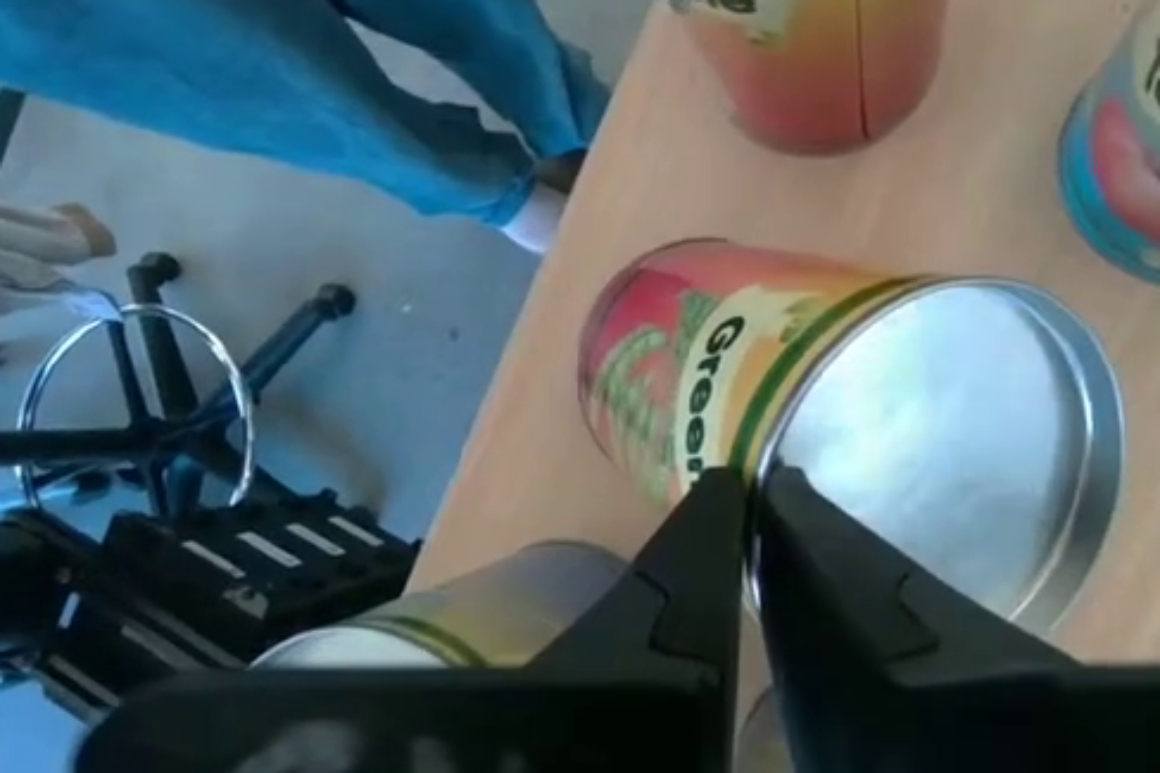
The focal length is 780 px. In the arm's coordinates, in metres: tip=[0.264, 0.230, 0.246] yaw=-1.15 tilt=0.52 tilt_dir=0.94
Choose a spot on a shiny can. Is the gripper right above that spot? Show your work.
Shiny can: pixel (918, 386)
Spot straight below the gripper: (835, 473)
Error right in the image ~ 0.021 m
Error up in the image ~ 0.018 m
Image right, in the arm's axes = (cos(yaw), sin(yaw)) = (cos(-1.15), sin(-1.15)) = (0.408, -0.913)
Image up, in the arm's axes = (-sin(yaw), cos(yaw)) = (0.913, 0.408)
Move = error right * image right + error up * image up = 0.021 * (0.408, -0.913) + 0.018 * (0.913, 0.408) = (0.025, -0.012) m
Target = tip + move = (0.264, 0.230) + (0.025, -0.012) = (0.289, 0.218) m
Distance to move = sqrt(0.025**2 + (-0.012)**2) = 0.028 m
Lined up (within 0.02 m)? 0.028 >= 0.02, so no
